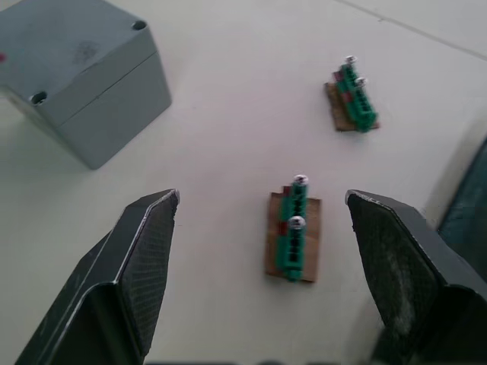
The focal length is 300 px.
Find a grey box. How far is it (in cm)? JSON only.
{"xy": [81, 71], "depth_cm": 13.4}
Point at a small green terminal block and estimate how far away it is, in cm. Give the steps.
Position in the image: (361, 112)
Endpoints: (342, 99), (364, 91)
Size in the image = √((364 - 342)² + (99 - 91)²) = 23 px
True size ≈ 1.3 cm
Depth = focal length · true size / size in the image = 300 · 1.3 / 23 = 17.0 cm
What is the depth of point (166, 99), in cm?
19.3
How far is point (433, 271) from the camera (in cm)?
5.9
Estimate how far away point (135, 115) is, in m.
0.178
